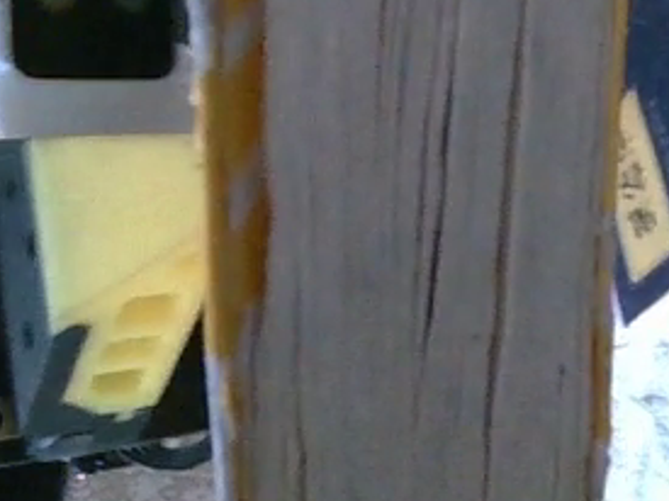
Point [149, 266] nearer to the lens than point [563, 370]? Return a boolean.
false
Compute the depth of point [662, 71] in camera coordinates. Answer in centimeters. Roughly is fine.
About 41cm.
From where the camera sits, does the page block at [431, 188] lie nearer than point [156, 171]? Return a boolean.
true
Based on this photo, what's the distance between the page block at [431, 188] and point [662, 71] in centimeters? Roughly is fine.
Straight line: 39cm.
How far into the scene is point [10, 327], counting from the camera in centimeters? Roughly is fine.
Somewhere near 19cm.
Find the distance between point [71, 441] and the camera. Answer in centimeters. Roughly is fine.
It's 19cm away.
Could you work out the distance between point [422, 331] and point [149, 266] in centimeters? Roughly is fine.
Around 11cm, point to point.
Need depth of point [422, 331] from the camera. Answer in centimeters. Roughly is fine.
Around 5cm.
